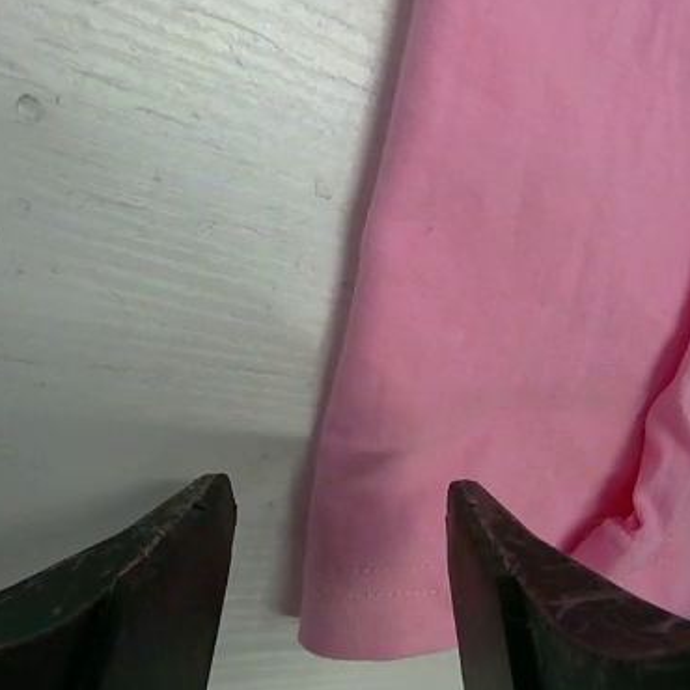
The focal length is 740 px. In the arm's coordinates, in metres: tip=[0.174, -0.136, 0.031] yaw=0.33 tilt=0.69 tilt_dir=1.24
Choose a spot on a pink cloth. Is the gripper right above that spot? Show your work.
Pink cloth: at (672, 219)
Going straight down, the gripper lands at: (299, 459)
Error right in the image ≈ 0.097 m
Error up in the image ≈ 0.049 m
Image right, in the arm's axes = (cos(yaw), sin(yaw)) = (cos(0.33), sin(0.33)) = (0.946, 0.324)
Image up, in the arm's axes = (-sin(yaw), cos(yaw)) = (-0.324, 0.946)
Move = error right × image right + error up × image up = 0.097 × (0.946, 0.324) + 0.049 × (-0.324, 0.946) = (0.076, 0.078) m
New position = tip + move = (0.174, -0.136) + (0.076, 0.078) = (0.250, -0.058) m
Length of the move = √(0.076² + 0.078²) = 0.109 m
Lined up (within 0.02 m)? 0.109 ≥ 0.02, so no
